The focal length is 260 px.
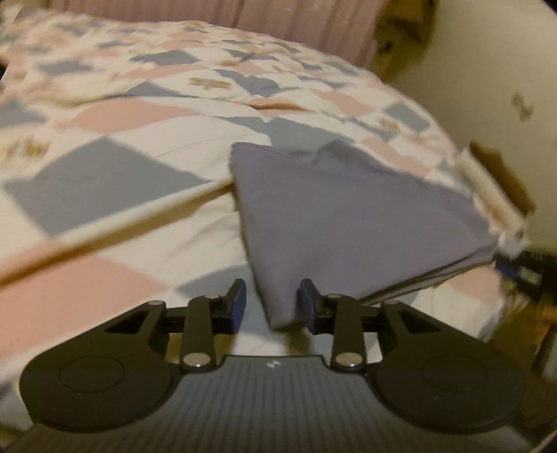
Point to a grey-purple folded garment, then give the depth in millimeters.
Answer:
(348, 216), 232 millimeters

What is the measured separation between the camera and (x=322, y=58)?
102.9 cm

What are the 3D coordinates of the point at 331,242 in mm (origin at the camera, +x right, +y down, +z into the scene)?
(45, 14, 199)

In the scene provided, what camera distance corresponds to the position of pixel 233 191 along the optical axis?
0.782ft

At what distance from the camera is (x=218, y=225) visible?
20.0 centimetres

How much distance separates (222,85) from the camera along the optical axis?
43.2 centimetres

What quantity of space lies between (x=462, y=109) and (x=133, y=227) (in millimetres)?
2008

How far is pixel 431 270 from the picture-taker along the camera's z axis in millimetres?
195

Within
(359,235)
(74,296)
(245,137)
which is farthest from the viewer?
(245,137)

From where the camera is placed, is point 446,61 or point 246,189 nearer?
point 246,189

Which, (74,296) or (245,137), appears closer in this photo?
(74,296)

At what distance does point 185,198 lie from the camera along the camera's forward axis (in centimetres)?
20.0

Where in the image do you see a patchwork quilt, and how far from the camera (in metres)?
(139, 181), 0.199 metres

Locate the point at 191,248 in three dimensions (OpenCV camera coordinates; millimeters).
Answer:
(-57, 17, 177)

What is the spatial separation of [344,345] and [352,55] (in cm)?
222.6

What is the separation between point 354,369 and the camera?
2.23 inches

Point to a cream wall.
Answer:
(487, 70)

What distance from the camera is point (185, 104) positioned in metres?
0.326

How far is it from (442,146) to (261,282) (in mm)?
809

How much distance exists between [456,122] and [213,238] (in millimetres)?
1951
